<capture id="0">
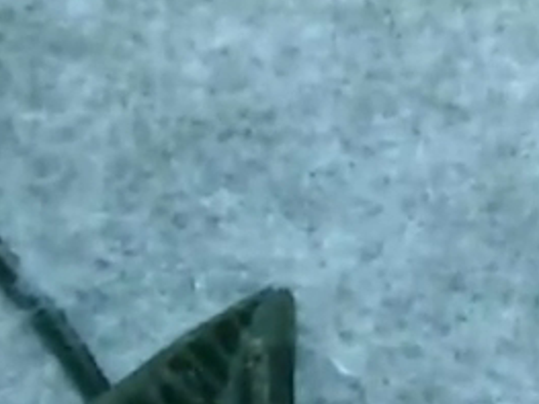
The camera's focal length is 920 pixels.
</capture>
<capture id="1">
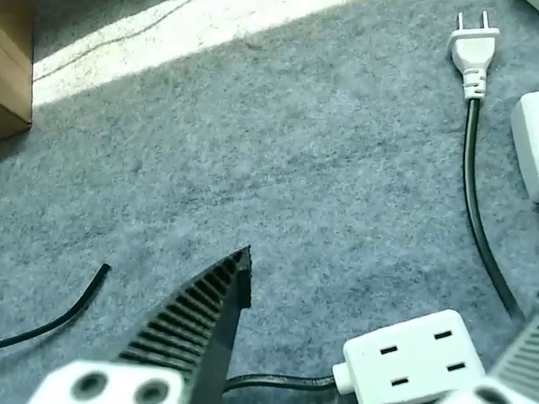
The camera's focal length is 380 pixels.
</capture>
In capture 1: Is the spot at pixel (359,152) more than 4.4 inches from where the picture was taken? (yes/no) yes
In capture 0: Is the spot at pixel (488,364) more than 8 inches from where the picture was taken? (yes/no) no
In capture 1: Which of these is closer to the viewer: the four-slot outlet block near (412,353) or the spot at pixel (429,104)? the four-slot outlet block near (412,353)
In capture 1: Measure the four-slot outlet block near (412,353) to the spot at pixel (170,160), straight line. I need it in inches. roughly 7.5 inches
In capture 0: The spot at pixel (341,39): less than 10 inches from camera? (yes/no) yes
